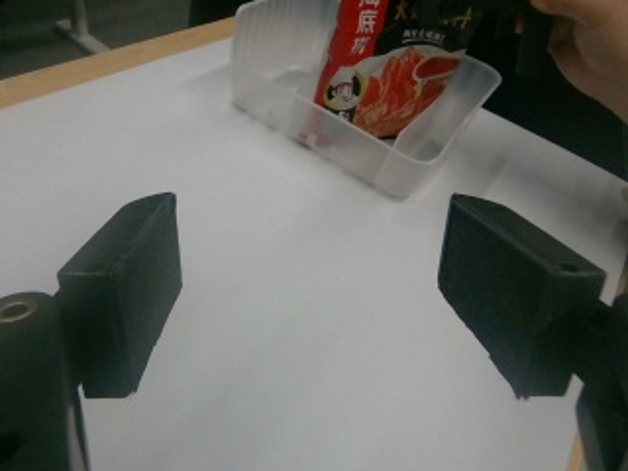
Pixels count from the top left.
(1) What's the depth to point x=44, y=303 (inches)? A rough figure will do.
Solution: 3 inches.
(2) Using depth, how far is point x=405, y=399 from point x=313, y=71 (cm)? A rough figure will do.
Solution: 38 centimeters.
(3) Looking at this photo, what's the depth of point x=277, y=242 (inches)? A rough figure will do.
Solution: 13 inches.
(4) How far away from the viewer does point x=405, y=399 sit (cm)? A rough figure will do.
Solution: 27 centimeters.
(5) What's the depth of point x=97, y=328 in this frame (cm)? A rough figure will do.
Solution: 7 centimeters.
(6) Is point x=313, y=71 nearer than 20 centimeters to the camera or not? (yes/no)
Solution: No.
